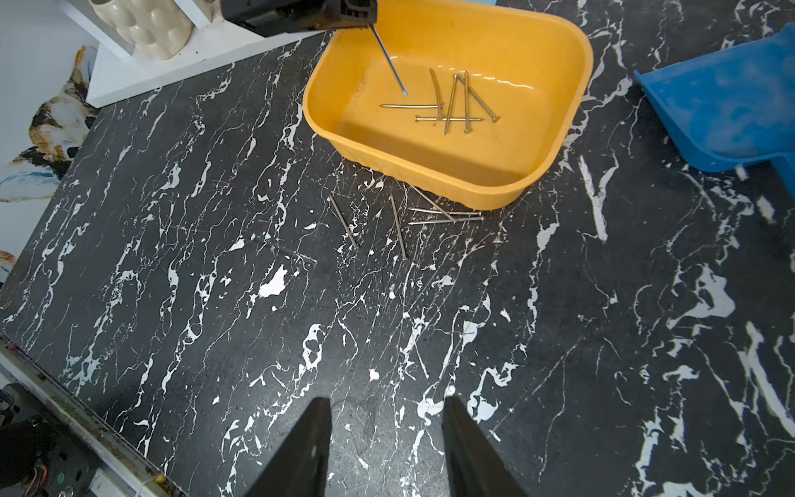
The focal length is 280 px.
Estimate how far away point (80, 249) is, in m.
0.417
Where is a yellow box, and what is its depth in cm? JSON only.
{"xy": [526, 54], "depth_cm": 27.0}
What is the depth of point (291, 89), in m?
0.389
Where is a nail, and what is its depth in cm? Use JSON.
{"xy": [329, 195], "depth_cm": 33.0}
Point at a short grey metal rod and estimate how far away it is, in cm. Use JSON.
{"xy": [404, 94], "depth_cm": 33.3}
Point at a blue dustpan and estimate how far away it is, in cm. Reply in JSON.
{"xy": [713, 99], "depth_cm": 24.8}
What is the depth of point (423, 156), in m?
0.306
